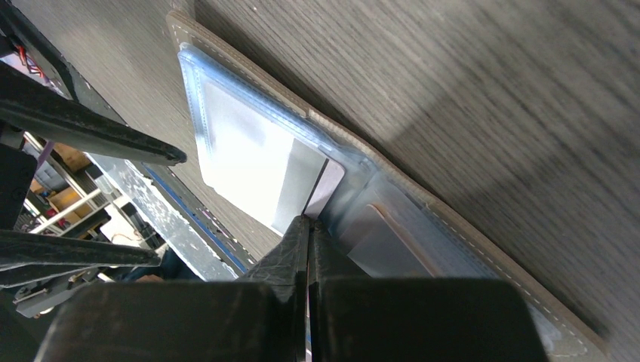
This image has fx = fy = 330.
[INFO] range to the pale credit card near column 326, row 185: 11.6 cm
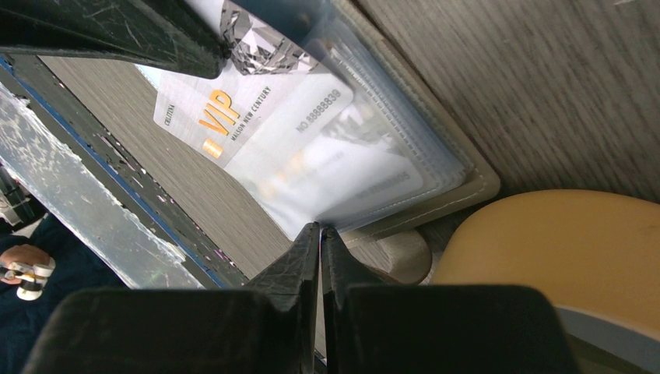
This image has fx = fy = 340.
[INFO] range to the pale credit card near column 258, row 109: 12.0 cm
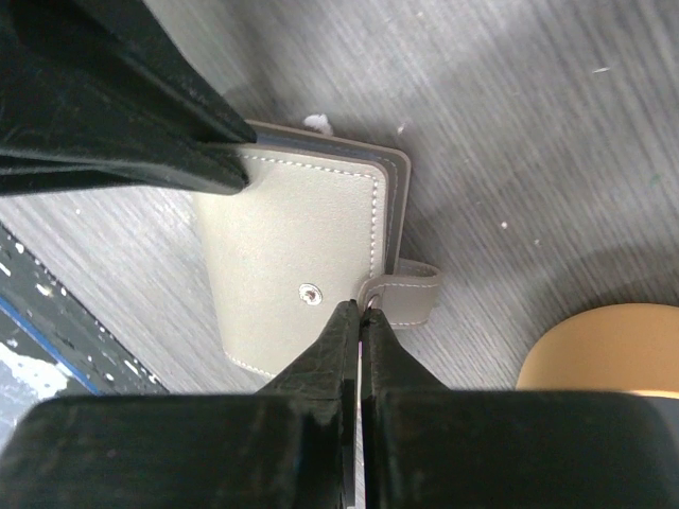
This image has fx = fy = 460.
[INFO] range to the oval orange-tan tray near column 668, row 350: 11.4 cm
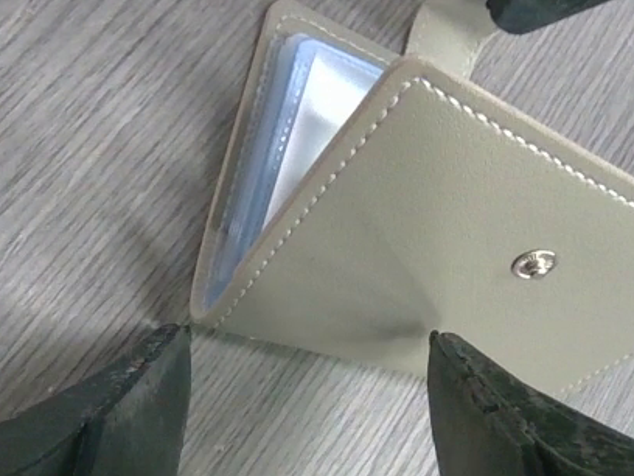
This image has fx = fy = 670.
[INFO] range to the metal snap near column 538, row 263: 13.6 cm
